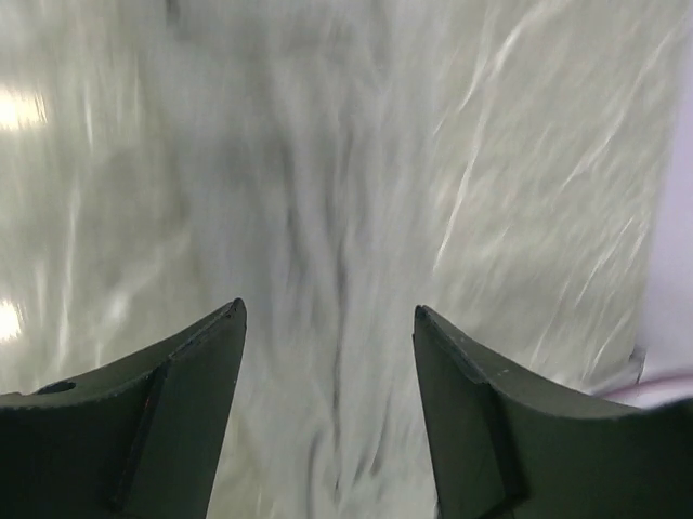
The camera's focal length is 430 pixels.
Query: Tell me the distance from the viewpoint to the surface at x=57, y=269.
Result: 23.2 centimeters
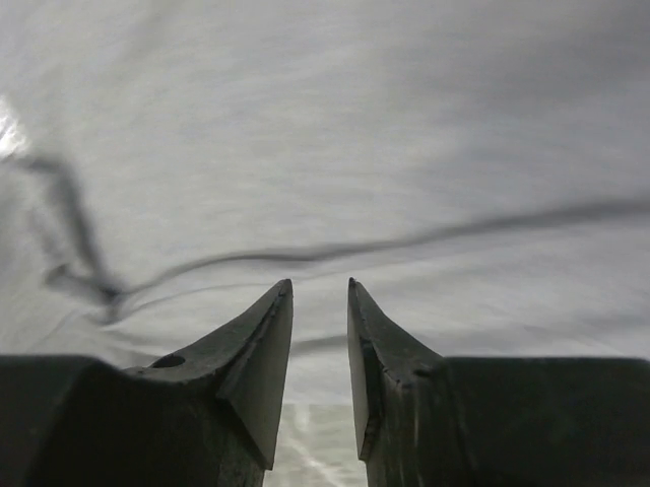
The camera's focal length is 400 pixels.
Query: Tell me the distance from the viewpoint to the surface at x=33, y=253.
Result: 31.6 centimeters
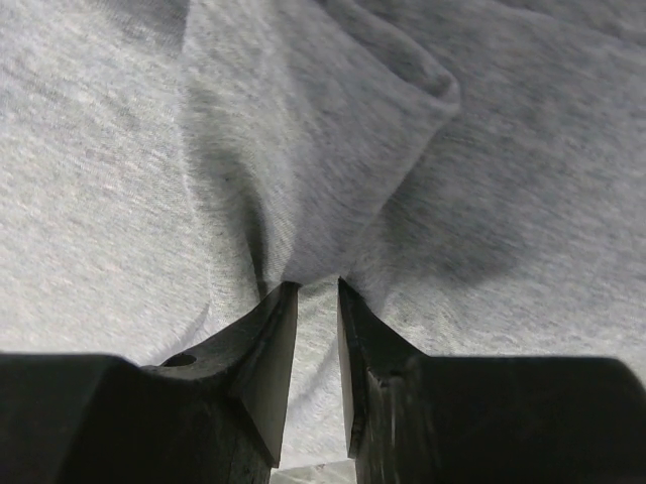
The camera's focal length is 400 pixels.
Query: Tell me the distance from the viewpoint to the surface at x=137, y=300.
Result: 19.4 centimeters
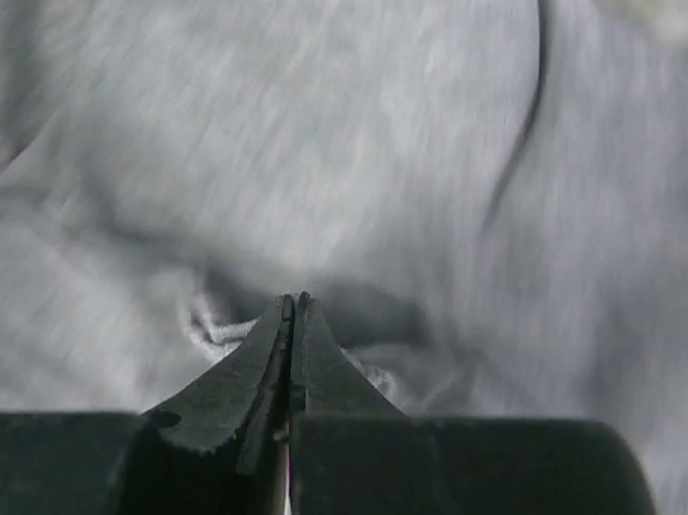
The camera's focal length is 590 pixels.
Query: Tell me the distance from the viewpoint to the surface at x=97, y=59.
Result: 15.8 centimeters
